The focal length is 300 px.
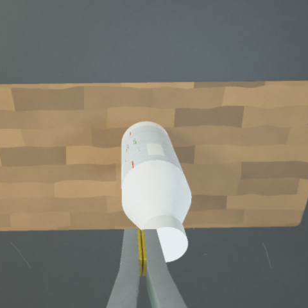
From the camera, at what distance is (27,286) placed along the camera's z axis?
437mm

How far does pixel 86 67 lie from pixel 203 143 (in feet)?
0.53

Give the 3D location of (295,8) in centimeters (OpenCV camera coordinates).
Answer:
(14.1, -14.7, 31.5)

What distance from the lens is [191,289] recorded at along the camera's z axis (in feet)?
1.54

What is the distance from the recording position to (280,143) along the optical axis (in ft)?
1.24

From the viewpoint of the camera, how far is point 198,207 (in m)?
0.41

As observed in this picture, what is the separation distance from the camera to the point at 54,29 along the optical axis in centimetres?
29.6

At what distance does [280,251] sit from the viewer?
453 millimetres

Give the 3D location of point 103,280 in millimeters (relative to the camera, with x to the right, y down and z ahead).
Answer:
(-77, 192, 446)

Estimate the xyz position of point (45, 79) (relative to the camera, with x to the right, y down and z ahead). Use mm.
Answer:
(-119, -82, 315)

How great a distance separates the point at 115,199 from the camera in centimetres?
38.7

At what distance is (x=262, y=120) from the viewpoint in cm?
36.2

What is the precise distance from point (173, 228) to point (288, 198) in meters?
0.27

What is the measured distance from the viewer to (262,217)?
0.42 meters

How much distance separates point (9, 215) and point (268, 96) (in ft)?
1.16
